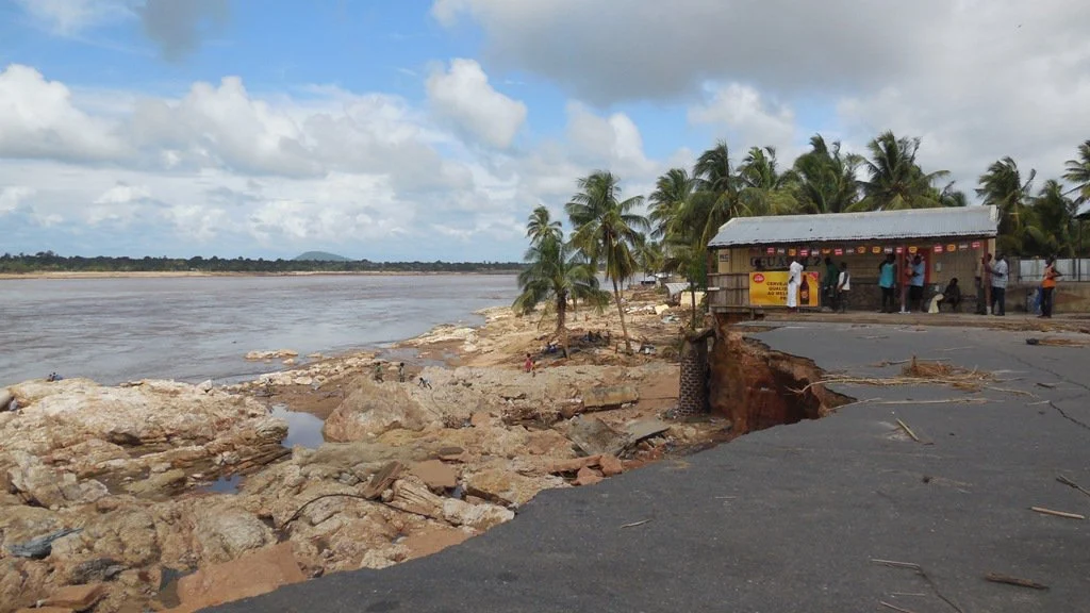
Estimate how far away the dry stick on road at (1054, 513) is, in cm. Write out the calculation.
Edges: (1029, 508), (1086, 518)
Physical size ≈ 38.9 cm
Apparent size = √((1086 - 1029)² + (518 - 508)²) = 58 px
Focal length ≈ 680 px
Distance from the camera = focal length · physical size / apparent size = 680 · 38.9 / 58 = 456.1 cm
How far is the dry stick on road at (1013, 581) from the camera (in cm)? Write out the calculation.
Edges: (984, 576), (1049, 587)
Physical size ≈ 35.6 cm
Apparent size = √((1049 - 984)² + (587 - 576)²) = 66 px
Distance from the camera = focal length · physical size / apparent size = 680 · 35.6 / 66 = 366.8 cm
